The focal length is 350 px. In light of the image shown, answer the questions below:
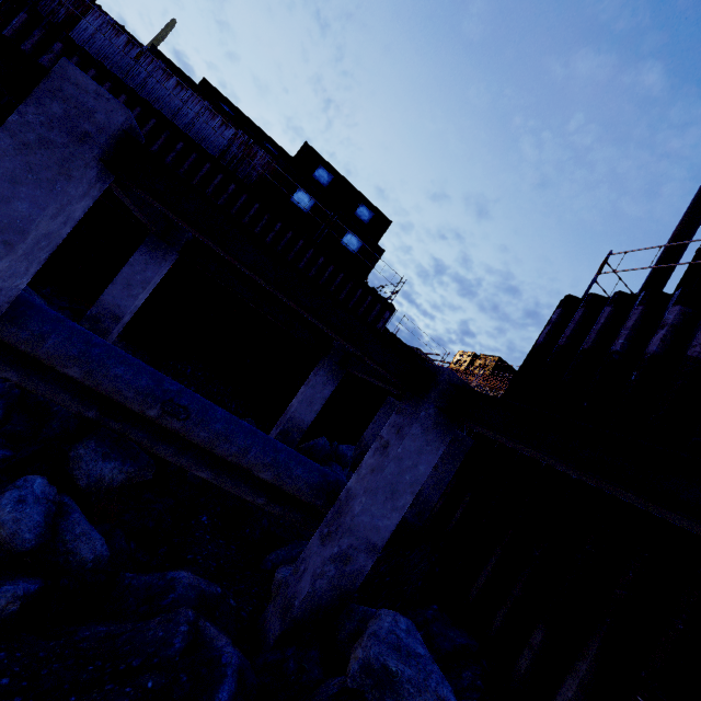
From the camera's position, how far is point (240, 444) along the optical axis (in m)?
5.82

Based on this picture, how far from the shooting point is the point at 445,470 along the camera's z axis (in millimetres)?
10812

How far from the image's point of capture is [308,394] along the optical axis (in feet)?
30.2

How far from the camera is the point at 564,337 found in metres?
6.61

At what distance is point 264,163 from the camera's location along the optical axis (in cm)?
1502

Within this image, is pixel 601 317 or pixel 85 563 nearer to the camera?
pixel 85 563

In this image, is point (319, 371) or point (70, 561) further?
point (319, 371)

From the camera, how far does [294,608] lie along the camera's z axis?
4.29 metres

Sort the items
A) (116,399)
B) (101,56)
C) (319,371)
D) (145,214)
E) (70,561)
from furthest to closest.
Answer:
(101,56)
(319,371)
(145,214)
(116,399)
(70,561)

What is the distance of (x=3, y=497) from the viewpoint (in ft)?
13.9

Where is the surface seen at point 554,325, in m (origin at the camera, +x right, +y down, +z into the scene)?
(4.11, -0.50, 7.05)

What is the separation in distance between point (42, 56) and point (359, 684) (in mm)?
16868

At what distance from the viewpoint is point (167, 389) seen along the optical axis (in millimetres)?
5469

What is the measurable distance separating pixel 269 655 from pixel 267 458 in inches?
102

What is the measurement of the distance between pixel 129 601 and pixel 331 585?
2422 millimetres

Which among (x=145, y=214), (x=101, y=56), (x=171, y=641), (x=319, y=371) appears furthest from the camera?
(x=101, y=56)

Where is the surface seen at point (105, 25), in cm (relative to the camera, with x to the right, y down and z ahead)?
(-899, -1193, 1288)

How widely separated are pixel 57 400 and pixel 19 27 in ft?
40.6

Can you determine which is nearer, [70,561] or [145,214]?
[70,561]

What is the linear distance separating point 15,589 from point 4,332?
3.23 m

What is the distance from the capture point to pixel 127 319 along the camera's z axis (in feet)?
26.6

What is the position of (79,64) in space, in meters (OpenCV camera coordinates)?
(-8.36, -8.83, 10.80)

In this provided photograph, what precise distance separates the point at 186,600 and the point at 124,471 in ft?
8.88
